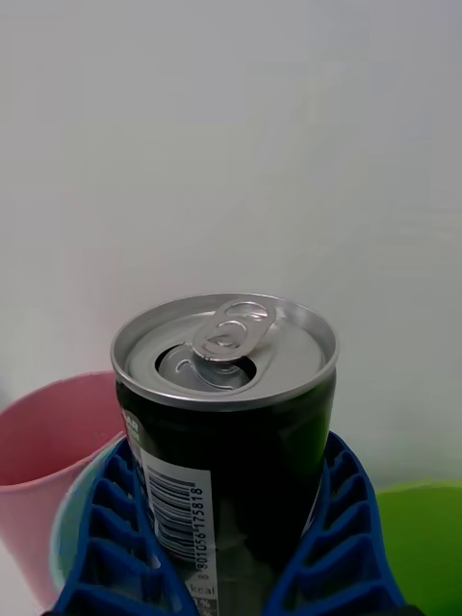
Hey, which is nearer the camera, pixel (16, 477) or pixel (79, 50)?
Pixel (79, 50)
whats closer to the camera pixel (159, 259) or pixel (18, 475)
Pixel (159, 259)
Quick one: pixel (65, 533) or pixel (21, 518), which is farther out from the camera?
Pixel (21, 518)
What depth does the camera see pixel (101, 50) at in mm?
271 millimeters
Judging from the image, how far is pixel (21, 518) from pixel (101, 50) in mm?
354 millimeters
